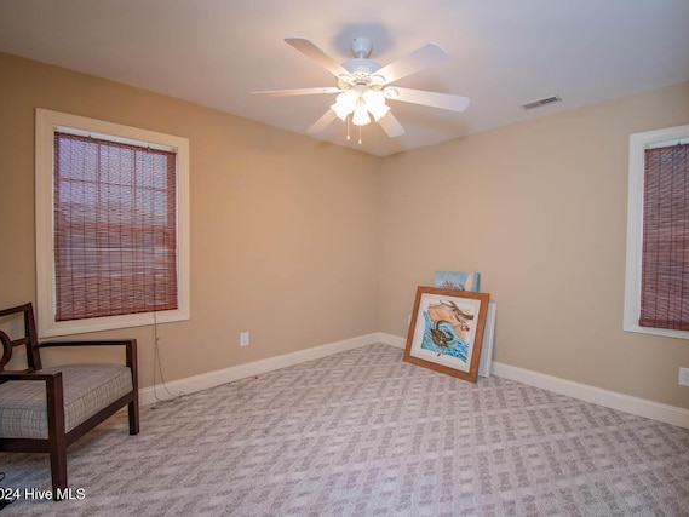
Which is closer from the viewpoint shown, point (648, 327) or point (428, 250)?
point (648, 327)

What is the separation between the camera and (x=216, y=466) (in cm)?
201

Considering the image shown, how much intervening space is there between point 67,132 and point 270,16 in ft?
5.64

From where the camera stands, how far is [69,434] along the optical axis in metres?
1.84

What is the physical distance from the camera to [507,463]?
197 centimetres

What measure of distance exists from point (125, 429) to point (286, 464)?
122cm

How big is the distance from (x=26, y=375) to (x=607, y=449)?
10.6 ft

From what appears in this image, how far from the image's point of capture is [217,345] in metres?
3.19

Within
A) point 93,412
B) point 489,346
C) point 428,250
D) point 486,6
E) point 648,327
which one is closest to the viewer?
point 486,6

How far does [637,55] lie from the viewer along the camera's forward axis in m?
2.04

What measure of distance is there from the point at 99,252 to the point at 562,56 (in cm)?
339

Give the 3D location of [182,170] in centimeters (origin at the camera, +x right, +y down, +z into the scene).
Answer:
(-133, -73, 295)

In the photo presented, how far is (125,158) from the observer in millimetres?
2726

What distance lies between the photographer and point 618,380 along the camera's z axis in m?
2.61

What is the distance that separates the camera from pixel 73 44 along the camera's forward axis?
7.16ft

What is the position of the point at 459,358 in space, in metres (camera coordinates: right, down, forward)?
(1.13, 0.98, 3.34)

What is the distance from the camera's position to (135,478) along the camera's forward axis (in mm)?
1923

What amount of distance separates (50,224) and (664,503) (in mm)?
3910

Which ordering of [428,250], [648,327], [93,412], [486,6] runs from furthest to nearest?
[428,250], [648,327], [93,412], [486,6]

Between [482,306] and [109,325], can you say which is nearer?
[109,325]

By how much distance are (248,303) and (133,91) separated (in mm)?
1943

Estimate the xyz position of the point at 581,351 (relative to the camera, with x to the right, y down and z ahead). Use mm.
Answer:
(1989, 781, 2809)

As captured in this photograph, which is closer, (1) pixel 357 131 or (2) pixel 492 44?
(2) pixel 492 44
